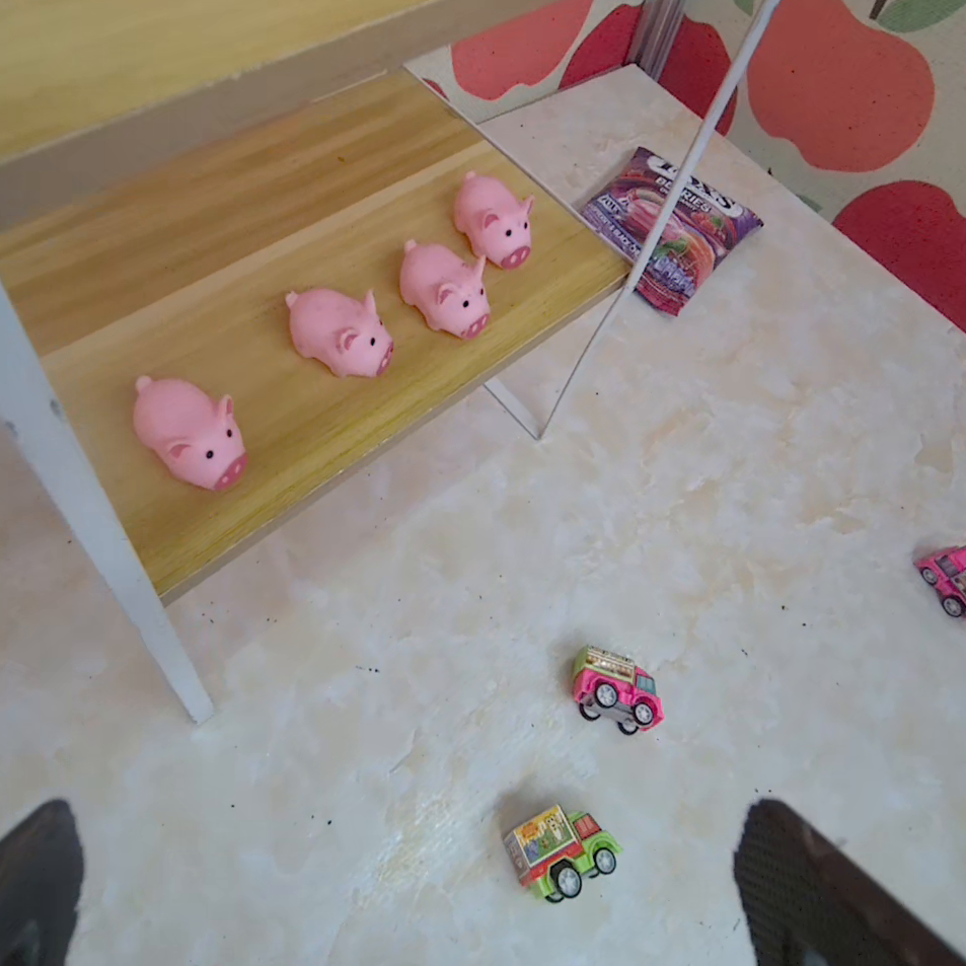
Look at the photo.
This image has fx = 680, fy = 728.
The camera depth at the orange-and-green toy car seen at <561, 849> is 34.4 centimeters.
Judging from the image, the orange-and-green toy car seen at <561, 849> is about 4.8 centimeters long.
